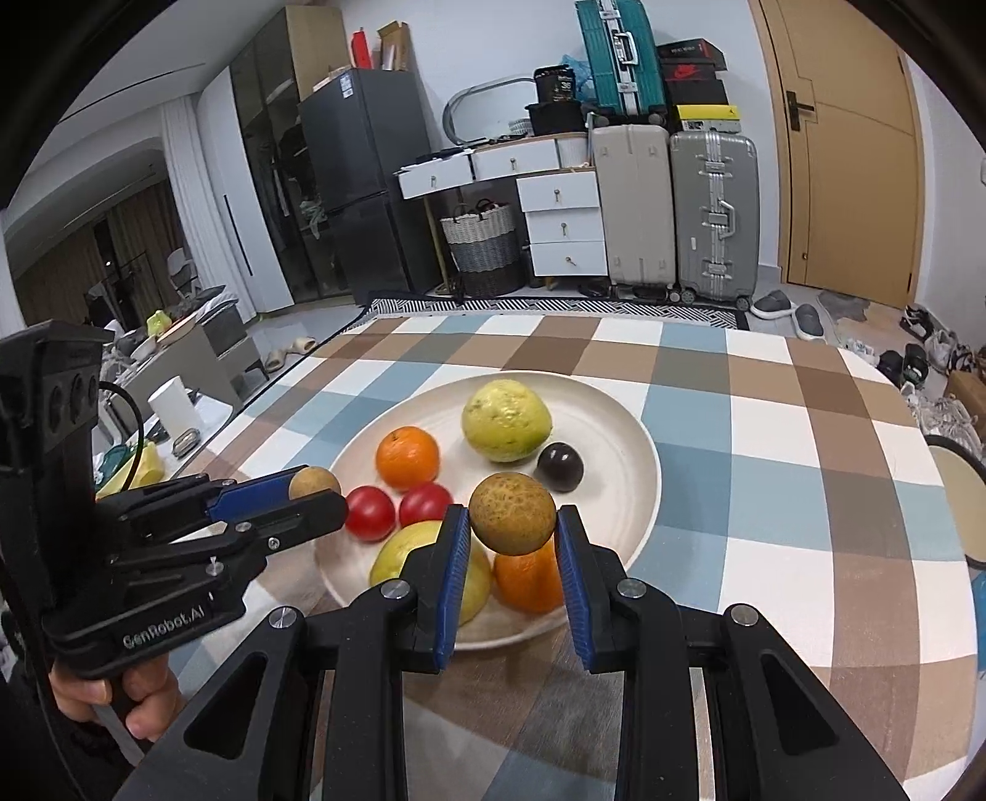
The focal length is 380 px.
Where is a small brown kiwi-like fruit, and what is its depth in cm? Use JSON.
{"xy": [511, 512], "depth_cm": 11.5}
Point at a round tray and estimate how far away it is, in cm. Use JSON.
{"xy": [617, 496], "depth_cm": 20.1}
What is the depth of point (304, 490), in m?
0.15
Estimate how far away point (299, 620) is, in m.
0.06
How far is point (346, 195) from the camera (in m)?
1.90
